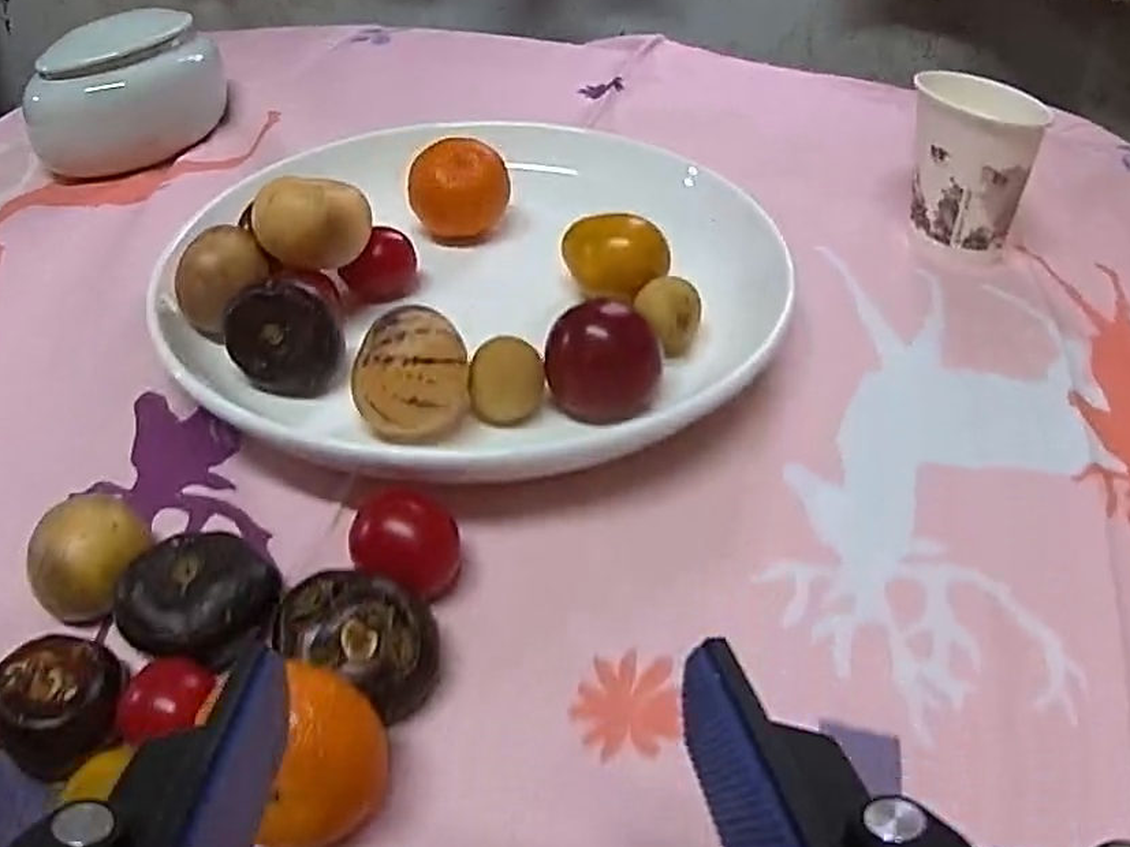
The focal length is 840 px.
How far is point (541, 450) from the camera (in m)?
0.235
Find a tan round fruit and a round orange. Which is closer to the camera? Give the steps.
Tan round fruit: at (504, 372), depth ≈ 27.2 cm
Round orange: at (459, 181), depth ≈ 34.9 cm
Comparison: 27.2 < 34.9
Closer: tan round fruit
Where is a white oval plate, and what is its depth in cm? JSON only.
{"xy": [498, 284], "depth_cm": 35.1}
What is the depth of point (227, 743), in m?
0.095
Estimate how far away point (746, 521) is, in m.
0.258
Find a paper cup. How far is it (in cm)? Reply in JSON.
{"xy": [976, 144], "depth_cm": 32.1}
